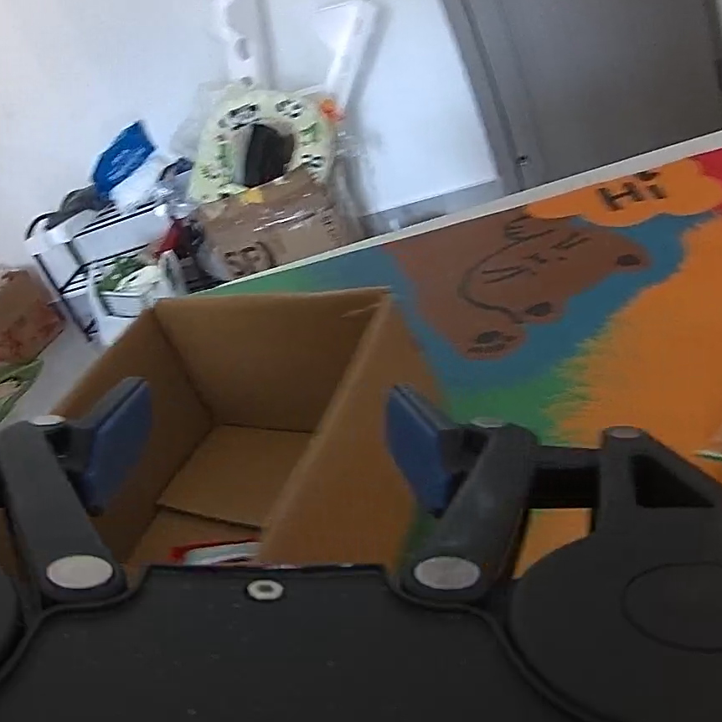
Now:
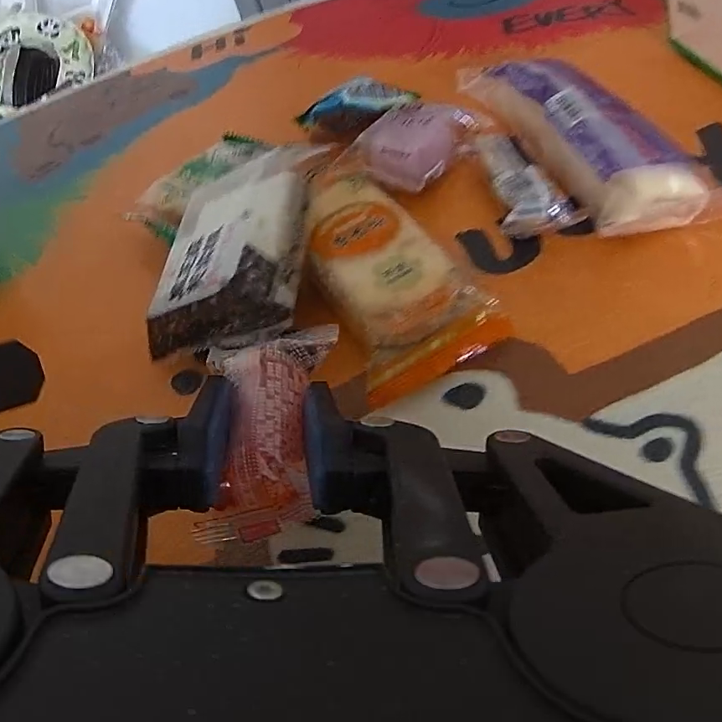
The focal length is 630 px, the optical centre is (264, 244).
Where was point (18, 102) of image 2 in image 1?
[249, 183]
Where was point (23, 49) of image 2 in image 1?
[257, 127]
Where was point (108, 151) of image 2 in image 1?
[576, 330]
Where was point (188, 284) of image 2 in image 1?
out of view
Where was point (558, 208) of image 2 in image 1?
out of view
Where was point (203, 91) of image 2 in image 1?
[660, 262]
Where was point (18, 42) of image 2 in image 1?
[254, 119]
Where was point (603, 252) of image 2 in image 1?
out of view
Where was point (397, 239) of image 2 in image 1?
out of view
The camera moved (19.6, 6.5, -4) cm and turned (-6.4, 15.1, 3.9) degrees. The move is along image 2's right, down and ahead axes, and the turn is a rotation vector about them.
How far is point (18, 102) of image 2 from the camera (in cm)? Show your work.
Same point in image 1: (249, 183)
Lens distortion: too large to triangulate
Estimated depth ~ 167.6 cm
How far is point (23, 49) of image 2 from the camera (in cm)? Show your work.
Same point in image 1: (257, 127)
Lens distortion: too large to triangulate
Estimated depth ~ 160.6 cm
